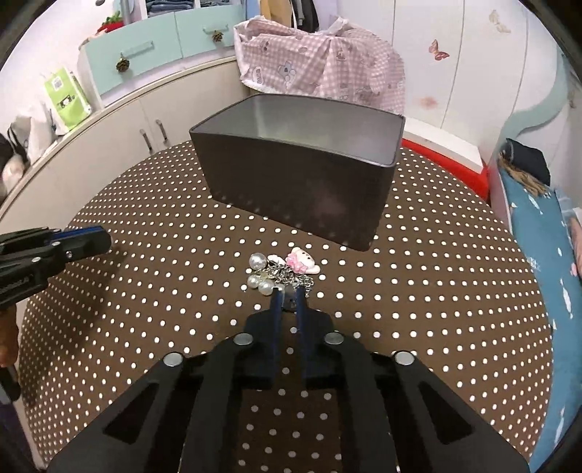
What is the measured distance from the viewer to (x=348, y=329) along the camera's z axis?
0.387 feet

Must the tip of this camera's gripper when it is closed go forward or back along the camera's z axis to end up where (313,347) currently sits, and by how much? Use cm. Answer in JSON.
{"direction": "back", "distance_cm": 5.6}

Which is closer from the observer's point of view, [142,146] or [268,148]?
[268,148]

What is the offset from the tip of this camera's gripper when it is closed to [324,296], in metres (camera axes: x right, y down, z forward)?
(0.021, -0.004, 0.002)

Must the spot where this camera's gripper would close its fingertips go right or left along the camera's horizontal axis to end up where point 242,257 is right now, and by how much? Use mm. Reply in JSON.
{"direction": "left", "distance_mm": 32}

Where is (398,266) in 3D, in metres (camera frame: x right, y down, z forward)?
(0.076, 0.017, 0.140)

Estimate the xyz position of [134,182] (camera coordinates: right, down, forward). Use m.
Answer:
(-0.196, -0.077, 0.232)

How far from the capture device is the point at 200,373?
0.062m

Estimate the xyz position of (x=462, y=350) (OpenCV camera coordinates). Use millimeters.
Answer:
(111, 69, 97)

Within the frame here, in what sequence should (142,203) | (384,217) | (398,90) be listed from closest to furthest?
(384,217)
(142,203)
(398,90)

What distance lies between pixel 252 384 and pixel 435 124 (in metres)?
1.537

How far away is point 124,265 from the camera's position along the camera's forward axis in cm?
15.4

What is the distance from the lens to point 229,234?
167 mm

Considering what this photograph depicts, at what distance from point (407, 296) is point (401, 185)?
0.116 m

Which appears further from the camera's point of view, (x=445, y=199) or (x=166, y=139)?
(x=166, y=139)

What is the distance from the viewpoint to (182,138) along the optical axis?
2.465 ft

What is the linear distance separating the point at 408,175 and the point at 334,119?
0.316 feet

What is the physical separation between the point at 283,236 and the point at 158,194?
0.150 m

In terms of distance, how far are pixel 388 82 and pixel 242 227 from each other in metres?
1.134

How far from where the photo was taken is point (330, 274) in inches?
5.55

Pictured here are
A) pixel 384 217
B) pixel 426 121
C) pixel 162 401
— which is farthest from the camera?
pixel 426 121

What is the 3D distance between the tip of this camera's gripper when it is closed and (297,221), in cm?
6.0

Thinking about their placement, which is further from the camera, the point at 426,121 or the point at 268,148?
the point at 426,121

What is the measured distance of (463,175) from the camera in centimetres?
84.1

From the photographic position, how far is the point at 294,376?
0.341 feet

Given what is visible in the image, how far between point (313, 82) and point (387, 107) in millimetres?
531

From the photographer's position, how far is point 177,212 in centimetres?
18.7
